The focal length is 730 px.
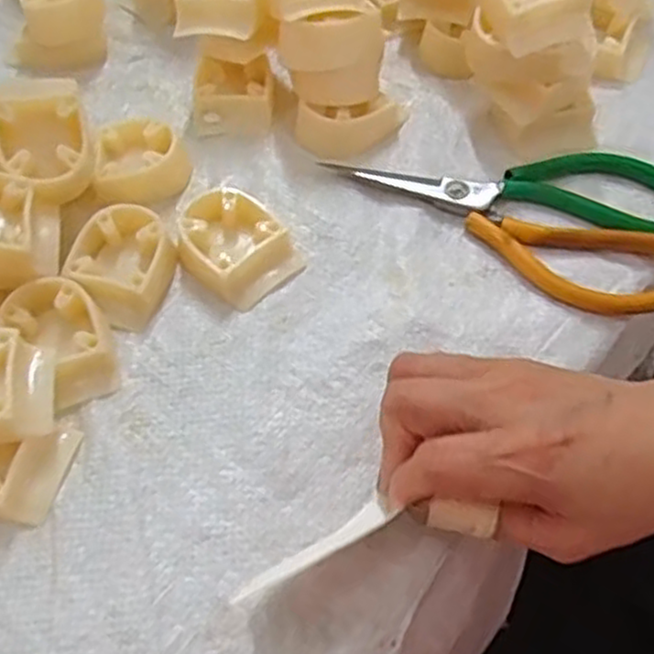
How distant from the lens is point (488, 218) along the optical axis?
1.276 ft

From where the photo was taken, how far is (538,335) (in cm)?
35.0

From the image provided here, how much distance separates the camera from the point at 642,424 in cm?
26.3

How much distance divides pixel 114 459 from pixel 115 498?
0.061 feet

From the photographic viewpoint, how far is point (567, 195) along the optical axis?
394mm

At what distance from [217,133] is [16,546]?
0.832ft

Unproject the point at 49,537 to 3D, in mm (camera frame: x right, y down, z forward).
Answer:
(-114, 86, 292)

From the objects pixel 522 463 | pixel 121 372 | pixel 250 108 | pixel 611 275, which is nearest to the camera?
pixel 522 463

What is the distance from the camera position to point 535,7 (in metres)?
0.376

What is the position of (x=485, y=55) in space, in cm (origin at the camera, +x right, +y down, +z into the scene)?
(8.4, -14.5, 40.3)

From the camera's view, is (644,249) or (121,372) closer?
(121,372)

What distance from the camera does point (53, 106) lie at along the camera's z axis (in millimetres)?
363

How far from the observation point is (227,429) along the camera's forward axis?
12.72 inches

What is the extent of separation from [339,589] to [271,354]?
0.372ft

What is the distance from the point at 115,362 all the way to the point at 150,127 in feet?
0.466

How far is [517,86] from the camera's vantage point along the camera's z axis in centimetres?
40.1

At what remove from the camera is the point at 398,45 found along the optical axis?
477 mm

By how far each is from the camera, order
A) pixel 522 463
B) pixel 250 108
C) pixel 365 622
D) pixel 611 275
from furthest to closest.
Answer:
1. pixel 250 108
2. pixel 611 275
3. pixel 365 622
4. pixel 522 463

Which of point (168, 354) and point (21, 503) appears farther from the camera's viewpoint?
point (168, 354)

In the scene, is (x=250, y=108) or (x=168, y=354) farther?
(x=250, y=108)

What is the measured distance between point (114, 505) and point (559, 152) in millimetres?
306

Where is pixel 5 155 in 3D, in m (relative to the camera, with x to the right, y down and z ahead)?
(-0.160, -0.085, 0.357)

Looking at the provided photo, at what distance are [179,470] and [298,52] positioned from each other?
22.6 cm
